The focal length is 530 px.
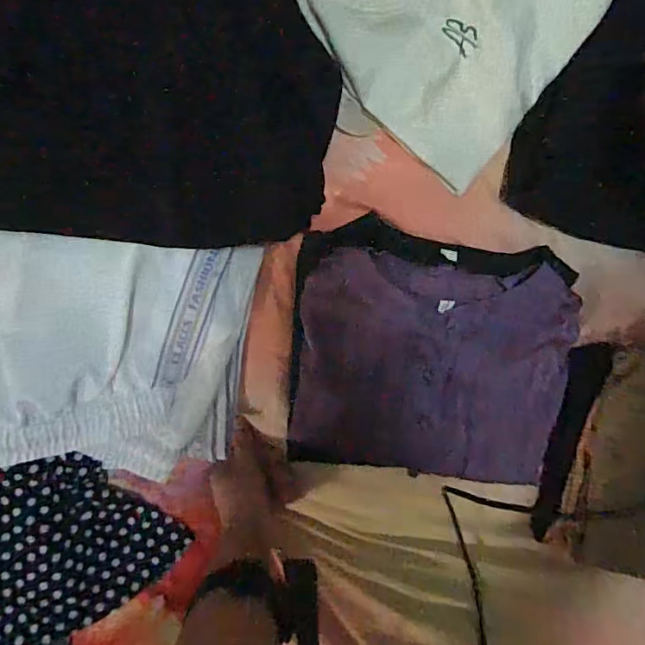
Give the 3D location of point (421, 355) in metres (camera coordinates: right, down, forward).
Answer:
(0.091, 0.027, 0.497)

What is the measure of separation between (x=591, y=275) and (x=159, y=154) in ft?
1.37

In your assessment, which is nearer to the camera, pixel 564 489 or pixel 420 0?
pixel 420 0

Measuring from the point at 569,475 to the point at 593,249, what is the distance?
0.739ft

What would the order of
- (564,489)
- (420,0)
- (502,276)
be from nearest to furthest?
1. (420,0)
2. (502,276)
3. (564,489)

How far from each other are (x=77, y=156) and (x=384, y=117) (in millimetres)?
265

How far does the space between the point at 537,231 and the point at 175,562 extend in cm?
47.8

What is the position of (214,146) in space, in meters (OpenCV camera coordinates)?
(-0.091, -0.150, 0.428)

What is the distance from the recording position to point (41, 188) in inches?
15.89

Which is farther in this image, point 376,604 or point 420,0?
point 376,604

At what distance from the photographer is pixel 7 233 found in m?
0.41

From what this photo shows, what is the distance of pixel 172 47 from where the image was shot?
38.1 cm

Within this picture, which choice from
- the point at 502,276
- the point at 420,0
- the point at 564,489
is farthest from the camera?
the point at 564,489

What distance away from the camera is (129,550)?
53.4 cm

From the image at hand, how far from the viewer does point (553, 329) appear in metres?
0.51

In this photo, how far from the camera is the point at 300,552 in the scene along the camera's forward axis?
0.57m

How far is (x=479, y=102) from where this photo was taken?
1.541 feet

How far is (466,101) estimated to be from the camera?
1.538ft

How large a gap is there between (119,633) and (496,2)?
67.7 centimetres

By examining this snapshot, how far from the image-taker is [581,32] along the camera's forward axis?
1.469 ft

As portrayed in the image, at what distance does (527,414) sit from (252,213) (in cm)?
32.5

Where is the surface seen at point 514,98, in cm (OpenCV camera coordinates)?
(17.5, -20.8, 47.0)
